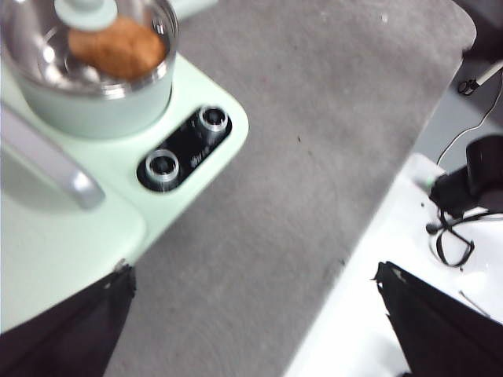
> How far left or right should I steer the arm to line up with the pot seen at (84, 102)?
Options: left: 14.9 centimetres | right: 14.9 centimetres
left: 14.9 centimetres
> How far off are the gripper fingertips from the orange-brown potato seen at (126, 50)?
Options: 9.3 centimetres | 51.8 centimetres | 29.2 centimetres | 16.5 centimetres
29.2 centimetres
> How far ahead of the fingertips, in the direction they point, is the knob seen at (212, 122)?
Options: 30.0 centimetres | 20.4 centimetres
30.0 centimetres
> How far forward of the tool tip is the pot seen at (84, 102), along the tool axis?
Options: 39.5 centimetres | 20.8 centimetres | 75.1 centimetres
20.8 centimetres
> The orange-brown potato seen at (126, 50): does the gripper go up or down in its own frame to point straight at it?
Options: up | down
up
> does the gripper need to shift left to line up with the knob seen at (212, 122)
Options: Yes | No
Yes
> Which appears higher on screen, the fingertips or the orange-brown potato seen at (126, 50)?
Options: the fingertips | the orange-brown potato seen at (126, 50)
the orange-brown potato seen at (126, 50)
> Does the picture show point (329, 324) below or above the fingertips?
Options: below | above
below
